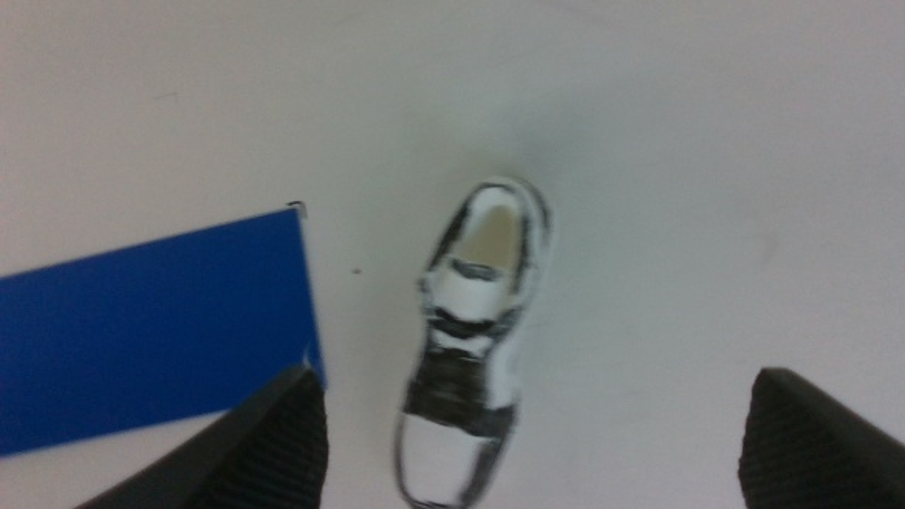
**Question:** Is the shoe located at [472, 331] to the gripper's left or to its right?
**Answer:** left

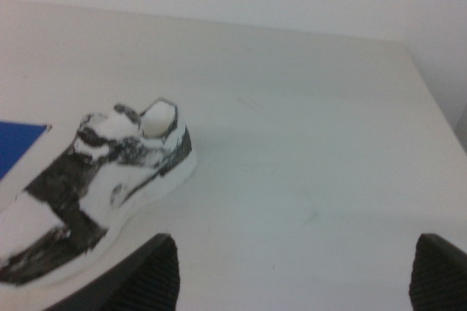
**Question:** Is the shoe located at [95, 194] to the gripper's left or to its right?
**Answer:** left

